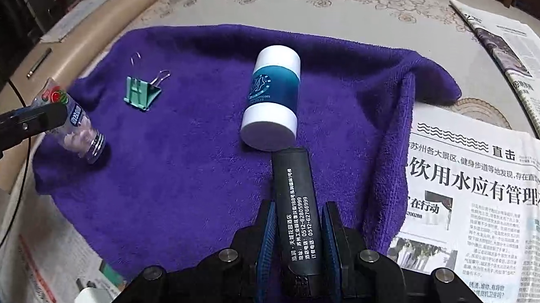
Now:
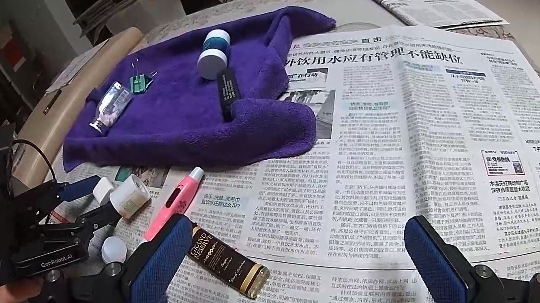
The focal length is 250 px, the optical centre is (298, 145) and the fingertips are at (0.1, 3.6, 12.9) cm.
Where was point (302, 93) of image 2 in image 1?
[415, 246]
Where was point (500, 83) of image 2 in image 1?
out of view
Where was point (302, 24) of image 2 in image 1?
[424, 86]
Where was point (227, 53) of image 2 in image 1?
[296, 106]
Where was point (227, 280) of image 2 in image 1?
out of view
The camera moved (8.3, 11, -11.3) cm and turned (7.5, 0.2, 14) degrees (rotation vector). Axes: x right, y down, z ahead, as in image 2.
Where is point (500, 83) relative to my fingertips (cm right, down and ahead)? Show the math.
In image 1: out of view, so can't triangulate
Depth: about 19.1 cm
Right of the camera: about 21.1 cm
Down from the camera: about -6.5 cm
Offset = (right, down, depth) - fingertips = (21.1, -6.5, 19.1) - (0.1, 3.6, 12.9) = (21.0, -10.1, 6.2) cm
Between the fingers? no
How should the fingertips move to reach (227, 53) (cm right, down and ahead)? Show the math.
In image 1: (296, 106)
Lens distortion: too large to triangulate
Depth: about 28.8 cm
Right of the camera: about -8.8 cm
Down from the camera: about -11.4 cm
Offset = (right, down, depth) - fingertips = (-8.8, -11.4, 28.8) - (0.1, 3.6, 12.9) = (-8.9, -15.0, 15.9) cm
Between the fingers? no
